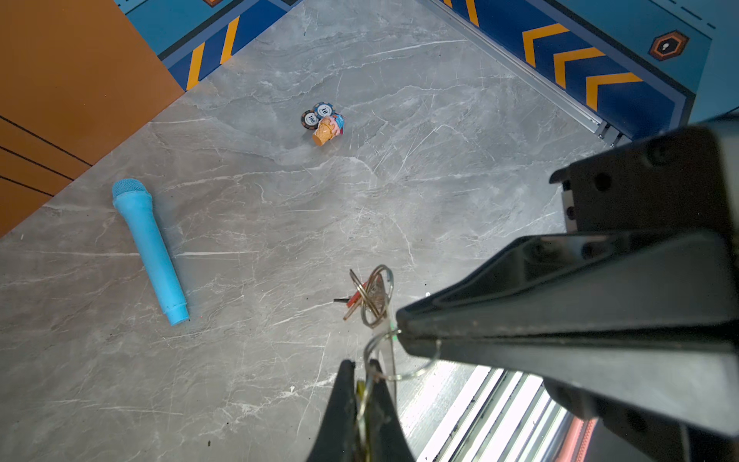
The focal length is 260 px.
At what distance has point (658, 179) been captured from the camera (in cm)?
7.5

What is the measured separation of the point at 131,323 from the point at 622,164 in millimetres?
565

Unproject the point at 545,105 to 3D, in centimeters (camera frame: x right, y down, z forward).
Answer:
(38.6, -23.6, 53.8)

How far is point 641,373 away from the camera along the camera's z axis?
6.3cm

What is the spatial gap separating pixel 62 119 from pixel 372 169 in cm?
48.3

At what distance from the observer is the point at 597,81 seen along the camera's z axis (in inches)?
21.79

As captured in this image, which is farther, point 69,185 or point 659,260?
point 69,185

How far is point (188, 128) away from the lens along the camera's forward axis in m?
0.488

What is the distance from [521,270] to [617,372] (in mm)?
46

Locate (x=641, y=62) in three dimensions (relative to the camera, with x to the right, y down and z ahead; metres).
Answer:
(0.532, -0.289, 0.489)

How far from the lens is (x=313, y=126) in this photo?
497mm

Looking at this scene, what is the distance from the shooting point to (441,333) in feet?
0.249

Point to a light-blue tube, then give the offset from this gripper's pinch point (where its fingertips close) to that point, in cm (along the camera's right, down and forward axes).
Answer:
[150,248], offset (-32.1, -2.0, 30.4)

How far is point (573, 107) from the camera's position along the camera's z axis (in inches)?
21.59

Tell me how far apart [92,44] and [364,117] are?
0.414 meters

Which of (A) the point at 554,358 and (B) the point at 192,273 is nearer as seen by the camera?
(A) the point at 554,358

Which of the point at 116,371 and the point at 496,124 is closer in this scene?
the point at 116,371

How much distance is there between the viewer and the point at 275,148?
0.485 meters
